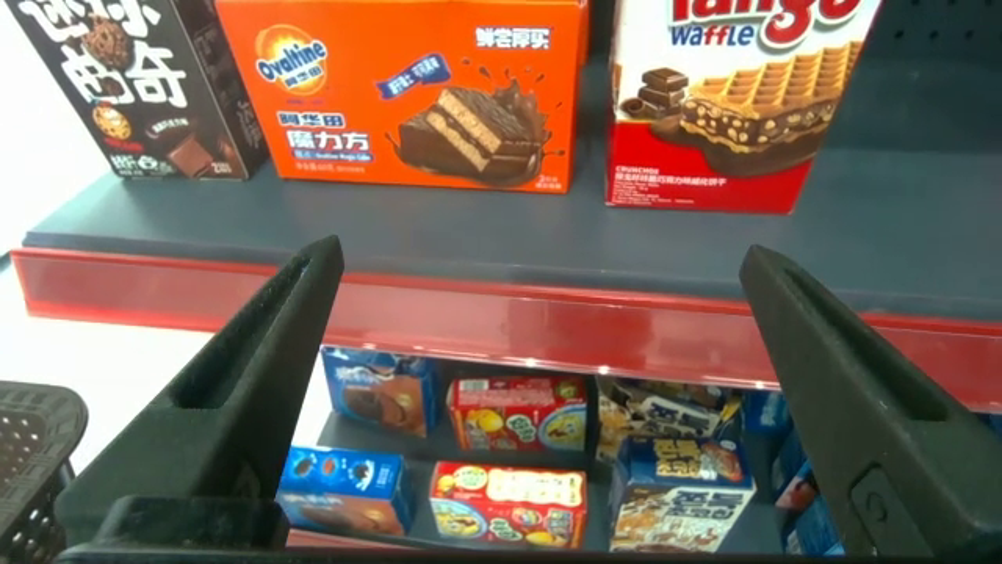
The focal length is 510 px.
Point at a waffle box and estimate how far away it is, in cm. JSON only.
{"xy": [731, 69], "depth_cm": 22.0}
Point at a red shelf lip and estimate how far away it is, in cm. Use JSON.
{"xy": [606, 331], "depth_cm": 24.0}
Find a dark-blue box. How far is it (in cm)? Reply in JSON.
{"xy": [346, 492], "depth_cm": 50.2}
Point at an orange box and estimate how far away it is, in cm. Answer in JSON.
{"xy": [412, 91], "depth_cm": 25.5}
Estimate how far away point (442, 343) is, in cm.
26.0
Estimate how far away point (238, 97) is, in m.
0.290
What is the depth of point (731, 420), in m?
0.493
